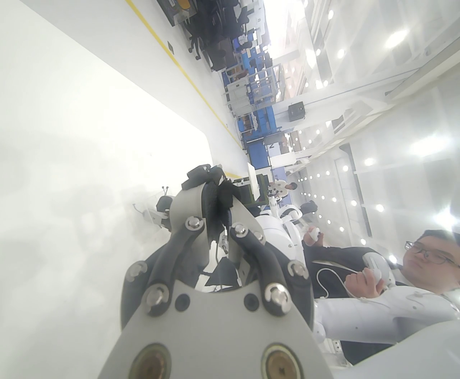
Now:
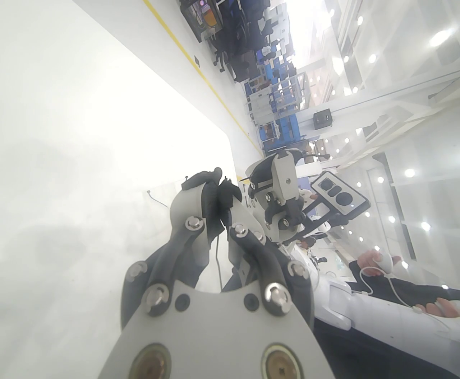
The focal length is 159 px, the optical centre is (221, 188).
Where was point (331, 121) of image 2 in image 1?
[304, 113]
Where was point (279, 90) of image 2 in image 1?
[256, 81]
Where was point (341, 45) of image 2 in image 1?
[314, 38]
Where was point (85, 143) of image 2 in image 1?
[64, 167]
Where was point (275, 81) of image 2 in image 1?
[252, 71]
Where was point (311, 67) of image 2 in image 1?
[286, 58]
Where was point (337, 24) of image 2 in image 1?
[310, 16]
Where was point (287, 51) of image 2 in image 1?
[263, 41]
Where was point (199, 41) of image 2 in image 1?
[173, 24]
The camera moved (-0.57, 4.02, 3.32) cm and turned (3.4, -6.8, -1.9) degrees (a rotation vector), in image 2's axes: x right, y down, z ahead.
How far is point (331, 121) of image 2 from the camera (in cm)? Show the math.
Same point in image 1: (304, 113)
Lens distortion: small
Corrected for the turn = (304, 113) rotated by (-3.4, 6.8, 1.9) degrees = (330, 122)
Disparity in x = 330 - 331 = -1 px, too small to triangulate
Depth by eye ≈ 495.7 cm
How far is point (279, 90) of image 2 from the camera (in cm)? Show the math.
Same point in image 1: (256, 81)
Lens distortion: small
Corrected for the turn = (256, 81) rotated by (-3.4, 6.8, 1.9) degrees = (278, 92)
Disparity in y = 92 - 90 = 2 px, too small to triangulate
Depth by eye ≈ 508.0 cm
